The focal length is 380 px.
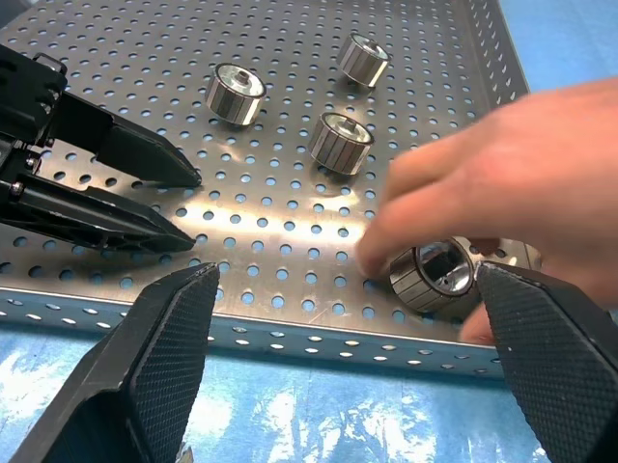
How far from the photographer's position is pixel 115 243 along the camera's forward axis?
6.70 inches

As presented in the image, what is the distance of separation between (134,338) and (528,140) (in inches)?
5.14

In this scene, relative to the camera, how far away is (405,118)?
0.908ft

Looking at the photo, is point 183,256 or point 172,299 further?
point 183,256

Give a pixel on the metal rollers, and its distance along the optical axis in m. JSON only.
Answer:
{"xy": [339, 140], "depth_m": 0.216}

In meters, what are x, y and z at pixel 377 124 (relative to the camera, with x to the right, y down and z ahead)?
(0.051, -0.075, 0.269)

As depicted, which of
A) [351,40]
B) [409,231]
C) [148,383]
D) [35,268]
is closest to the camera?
[148,383]

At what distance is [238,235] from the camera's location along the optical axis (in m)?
0.204

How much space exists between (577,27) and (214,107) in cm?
40.7

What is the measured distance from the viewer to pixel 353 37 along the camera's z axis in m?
0.272

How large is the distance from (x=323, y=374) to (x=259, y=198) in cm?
10.3

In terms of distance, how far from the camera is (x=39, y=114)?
15.4cm

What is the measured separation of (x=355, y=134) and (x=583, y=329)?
0.174m

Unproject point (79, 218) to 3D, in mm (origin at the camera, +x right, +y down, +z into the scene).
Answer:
(-91, -5, 153)

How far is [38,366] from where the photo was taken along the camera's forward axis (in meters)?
0.163

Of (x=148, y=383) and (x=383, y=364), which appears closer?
(x=148, y=383)

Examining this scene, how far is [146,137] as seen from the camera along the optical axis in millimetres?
197

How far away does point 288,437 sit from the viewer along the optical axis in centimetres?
15.8
